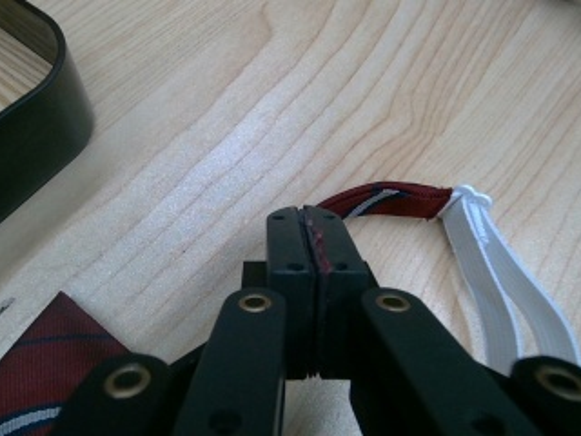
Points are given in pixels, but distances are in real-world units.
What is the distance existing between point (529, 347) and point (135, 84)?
0.455ft

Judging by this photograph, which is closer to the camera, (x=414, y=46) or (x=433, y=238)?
(x=433, y=238)

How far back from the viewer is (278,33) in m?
0.149

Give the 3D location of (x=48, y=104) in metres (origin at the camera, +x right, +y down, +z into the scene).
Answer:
(-0.061, -0.029, 0.094)

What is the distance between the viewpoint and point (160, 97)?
5.13 inches

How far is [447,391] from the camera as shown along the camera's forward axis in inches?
2.06

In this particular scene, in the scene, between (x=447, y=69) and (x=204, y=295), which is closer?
(x=204, y=295)

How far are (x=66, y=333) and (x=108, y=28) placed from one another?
0.355 ft

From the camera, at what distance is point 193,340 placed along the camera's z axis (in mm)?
103

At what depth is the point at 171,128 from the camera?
0.415ft

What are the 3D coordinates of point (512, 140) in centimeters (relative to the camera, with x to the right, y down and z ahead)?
(7.9, -2.7, 14.6)

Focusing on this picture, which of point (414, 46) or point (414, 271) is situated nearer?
point (414, 271)

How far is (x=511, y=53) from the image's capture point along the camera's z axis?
163 mm

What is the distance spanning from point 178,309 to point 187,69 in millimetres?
83

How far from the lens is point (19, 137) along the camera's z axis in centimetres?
9.3

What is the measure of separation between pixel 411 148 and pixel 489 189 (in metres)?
0.029

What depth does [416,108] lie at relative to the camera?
145 millimetres
